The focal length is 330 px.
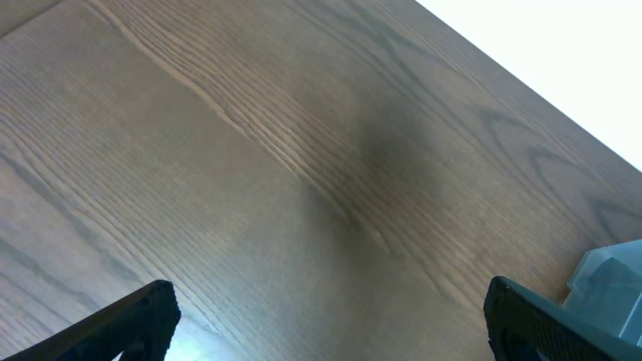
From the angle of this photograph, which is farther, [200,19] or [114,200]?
[200,19]

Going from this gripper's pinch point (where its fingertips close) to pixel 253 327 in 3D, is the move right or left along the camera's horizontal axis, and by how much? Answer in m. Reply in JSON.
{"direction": "left", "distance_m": 0.071}

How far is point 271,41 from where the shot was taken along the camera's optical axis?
444 mm

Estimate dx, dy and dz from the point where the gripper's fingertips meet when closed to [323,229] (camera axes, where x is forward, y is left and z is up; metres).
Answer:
(0.285, -0.001, -0.022)

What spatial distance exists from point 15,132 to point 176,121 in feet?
0.537

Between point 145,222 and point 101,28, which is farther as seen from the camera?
point 101,28

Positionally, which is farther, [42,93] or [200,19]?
[200,19]

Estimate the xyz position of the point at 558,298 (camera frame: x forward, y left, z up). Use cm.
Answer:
(40.8, -29.8, -14.9)

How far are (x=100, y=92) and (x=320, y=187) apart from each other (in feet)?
0.924

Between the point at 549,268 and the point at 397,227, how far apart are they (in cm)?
21.1

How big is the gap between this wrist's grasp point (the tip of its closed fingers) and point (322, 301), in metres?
0.280

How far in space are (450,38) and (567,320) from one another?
0.524 m

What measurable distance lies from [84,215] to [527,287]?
20.48 inches

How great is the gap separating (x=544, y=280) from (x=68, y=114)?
60.8cm

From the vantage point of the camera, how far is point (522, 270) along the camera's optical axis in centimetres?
41.1

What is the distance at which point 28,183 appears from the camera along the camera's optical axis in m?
0.338

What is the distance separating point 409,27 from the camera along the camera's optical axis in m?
0.494

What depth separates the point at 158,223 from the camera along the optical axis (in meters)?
0.350

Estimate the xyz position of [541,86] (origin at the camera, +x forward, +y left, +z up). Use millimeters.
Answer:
(499, -337, 146)

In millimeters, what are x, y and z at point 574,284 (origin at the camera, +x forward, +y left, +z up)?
(412, -322, -133)

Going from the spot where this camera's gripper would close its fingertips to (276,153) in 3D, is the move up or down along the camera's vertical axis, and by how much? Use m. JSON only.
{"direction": "up", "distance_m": 0.067}

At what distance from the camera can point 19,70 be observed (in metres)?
0.369

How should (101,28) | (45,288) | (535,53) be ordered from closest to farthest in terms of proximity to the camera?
(45,288) → (101,28) → (535,53)

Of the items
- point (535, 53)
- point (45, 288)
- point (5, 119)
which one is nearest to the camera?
point (45, 288)

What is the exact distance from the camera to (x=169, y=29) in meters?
0.420

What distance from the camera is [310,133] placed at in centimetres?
41.3

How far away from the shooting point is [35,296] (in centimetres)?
31.0
